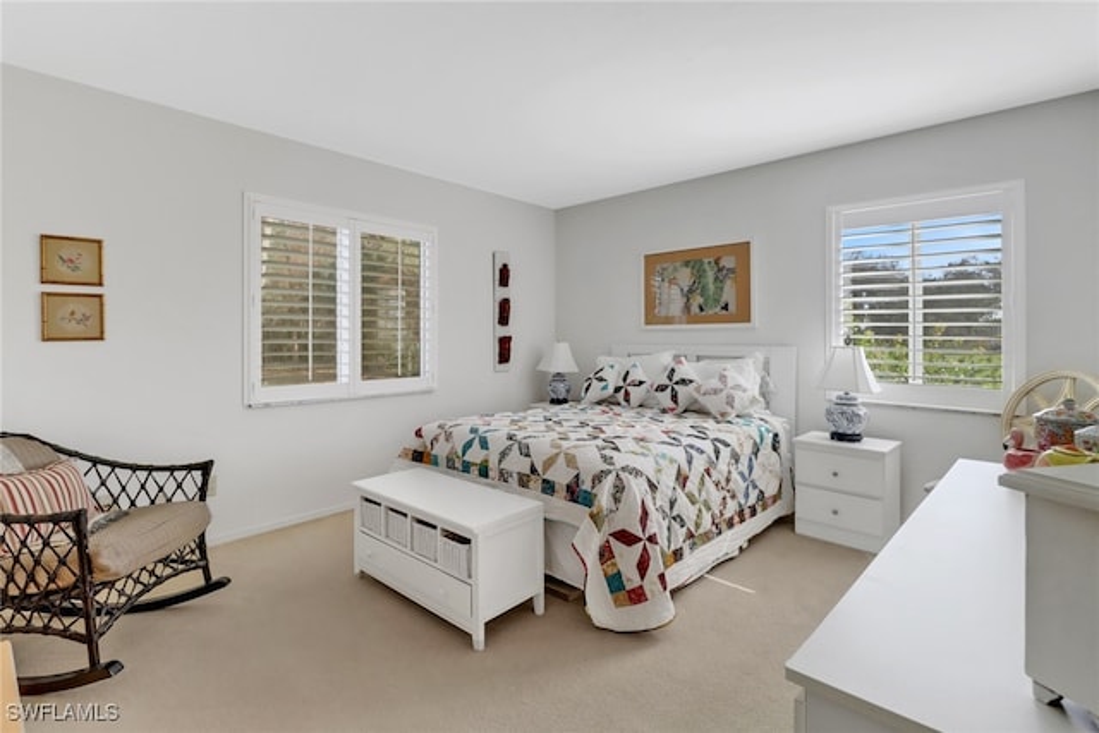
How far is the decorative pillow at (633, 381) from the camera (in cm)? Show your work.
Edges: (638, 361), (621, 405)
Physical span: about 35.4 cm
Span in the image = sqrt((638 - 621)^2 + (405 - 361)^2) = 47 px
Focal length: about 530 px
Distance from the camera = focal length * physical span / span in the image = 530 * 35.4 / 47 = 399.2 cm
